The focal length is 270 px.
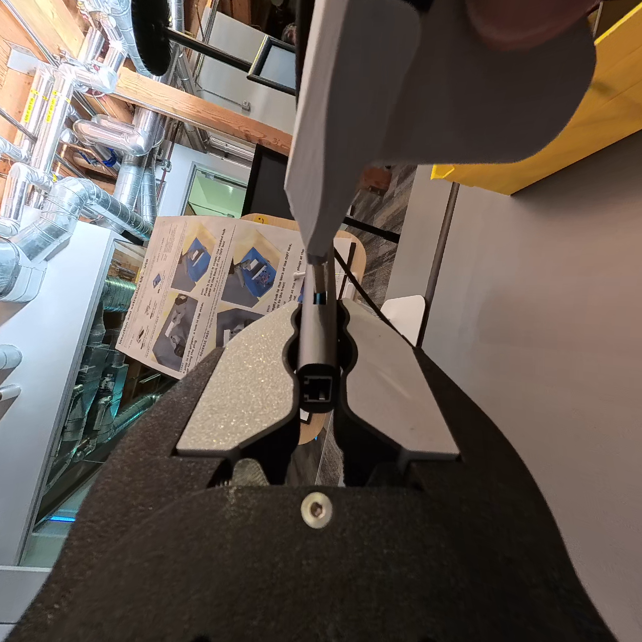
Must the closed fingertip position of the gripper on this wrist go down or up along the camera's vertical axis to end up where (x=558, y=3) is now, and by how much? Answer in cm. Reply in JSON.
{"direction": "up", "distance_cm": 4.4}

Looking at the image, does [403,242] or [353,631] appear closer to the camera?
[353,631]

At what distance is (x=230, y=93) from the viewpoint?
4436 mm

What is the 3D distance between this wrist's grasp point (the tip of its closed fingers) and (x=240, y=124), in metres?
3.202

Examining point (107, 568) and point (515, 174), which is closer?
point (107, 568)

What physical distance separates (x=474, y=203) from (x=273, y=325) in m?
0.416

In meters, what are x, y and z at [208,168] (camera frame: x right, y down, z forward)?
(-1.583, -2.150, 3.802)

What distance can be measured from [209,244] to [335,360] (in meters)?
0.445

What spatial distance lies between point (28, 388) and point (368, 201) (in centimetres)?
398.7

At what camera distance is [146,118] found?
2635mm

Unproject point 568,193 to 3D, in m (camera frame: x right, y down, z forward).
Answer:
(0.242, -0.125, 0.263)

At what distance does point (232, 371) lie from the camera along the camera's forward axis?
0.277 feet

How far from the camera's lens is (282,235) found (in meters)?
0.437

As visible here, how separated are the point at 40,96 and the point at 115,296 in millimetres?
2002

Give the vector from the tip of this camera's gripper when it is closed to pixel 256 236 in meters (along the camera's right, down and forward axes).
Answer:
(-0.105, -0.130, 0.297)

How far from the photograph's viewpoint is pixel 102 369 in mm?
3356

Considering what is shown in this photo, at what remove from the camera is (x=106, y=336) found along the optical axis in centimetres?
367.3

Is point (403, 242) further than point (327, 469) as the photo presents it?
No

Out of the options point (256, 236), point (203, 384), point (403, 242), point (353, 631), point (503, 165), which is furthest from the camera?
point (403, 242)

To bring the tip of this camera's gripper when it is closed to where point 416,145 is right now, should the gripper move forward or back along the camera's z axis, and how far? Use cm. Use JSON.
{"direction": "back", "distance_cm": 8.4}

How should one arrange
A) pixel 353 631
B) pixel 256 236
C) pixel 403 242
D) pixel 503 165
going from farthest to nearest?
pixel 403 242, pixel 256 236, pixel 503 165, pixel 353 631

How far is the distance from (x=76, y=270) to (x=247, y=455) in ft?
10.206

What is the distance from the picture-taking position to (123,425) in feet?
14.496

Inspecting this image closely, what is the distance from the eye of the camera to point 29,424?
224.2 cm

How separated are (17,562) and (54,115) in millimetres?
3627

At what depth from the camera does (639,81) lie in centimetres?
18.3

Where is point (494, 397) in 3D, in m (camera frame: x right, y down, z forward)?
(0.182, 0.081, 0.283)
